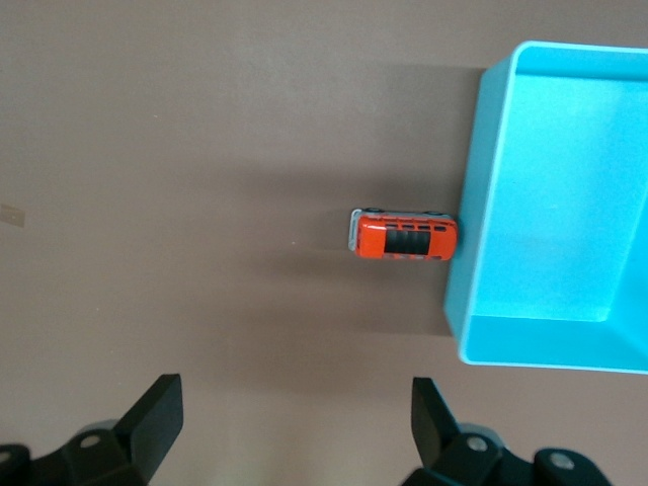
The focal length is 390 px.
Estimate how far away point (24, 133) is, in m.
0.457
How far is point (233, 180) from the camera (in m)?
0.471
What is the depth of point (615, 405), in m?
0.558
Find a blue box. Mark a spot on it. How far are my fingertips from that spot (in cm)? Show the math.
Where the fingertips would meet: pixel (300, 387), depth ≈ 16.4 cm
Blue box: pixel (548, 284), depth ≈ 50.4 cm
Ahead = object depth - fingertip depth = 50.4 - 16.4 = 34.0 cm
Right of the fingertips ≈ 29.8 cm
Down from the fingertips ≈ -0.9 cm
Distance = √(ahead² + right² + down²) = √(34.0² + 29.8² + (-0.9)²) = 45.2 cm
